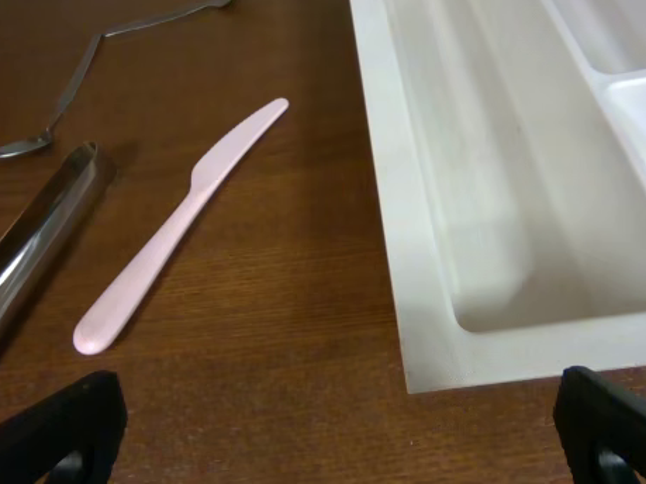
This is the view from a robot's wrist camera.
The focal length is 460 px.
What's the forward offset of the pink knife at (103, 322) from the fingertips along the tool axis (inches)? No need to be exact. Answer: 4 in.
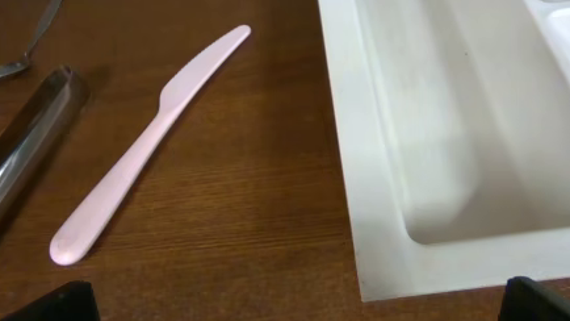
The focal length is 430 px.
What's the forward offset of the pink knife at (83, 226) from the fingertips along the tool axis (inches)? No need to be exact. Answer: 4 in.
